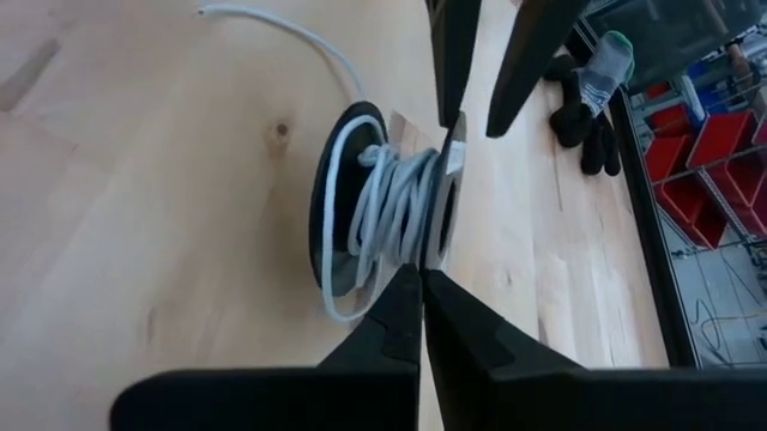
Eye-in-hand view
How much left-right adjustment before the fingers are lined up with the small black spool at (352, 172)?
2.0 centimeters left
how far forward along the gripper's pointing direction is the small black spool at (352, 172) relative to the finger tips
Roughly 1.7 centimeters
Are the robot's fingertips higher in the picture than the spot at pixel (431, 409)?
Yes
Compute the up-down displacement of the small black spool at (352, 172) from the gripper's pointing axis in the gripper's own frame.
2.8 centimeters up
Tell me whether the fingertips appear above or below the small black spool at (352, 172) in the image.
Below
